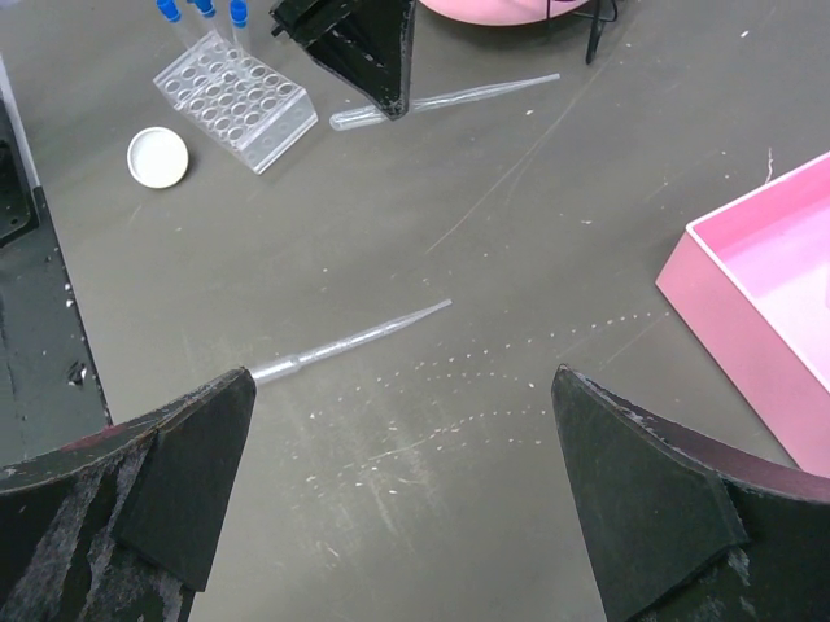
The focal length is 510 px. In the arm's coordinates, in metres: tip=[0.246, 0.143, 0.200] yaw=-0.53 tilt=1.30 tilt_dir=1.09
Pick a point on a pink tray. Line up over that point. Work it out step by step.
Pink tray: at (735, 253)
Going straight down, the gripper lands at: (447, 469)
Gap right in the image ≈ 0.199 m
Gap up in the image ≈ 0.135 m
Image right, in the arm's axes = (cos(yaw), sin(yaw)) = (cos(-0.53), sin(-0.53)) = (0.863, -0.506)
Image up, in the arm's axes = (-sin(yaw), cos(yaw)) = (0.506, 0.863)
Move = gap right * image right + gap up * image up = 0.199 * (0.863, -0.506) + 0.135 * (0.506, 0.863) = (0.240, 0.016) m
Goal = tip + move = (0.246, 0.143) + (0.240, 0.016) = (0.486, 0.159) m
Distance to move = sqrt(0.240^2 + 0.016^2) = 0.241 m
Lined up already (within 0.02 m)? 0.241 >= 0.02, so no
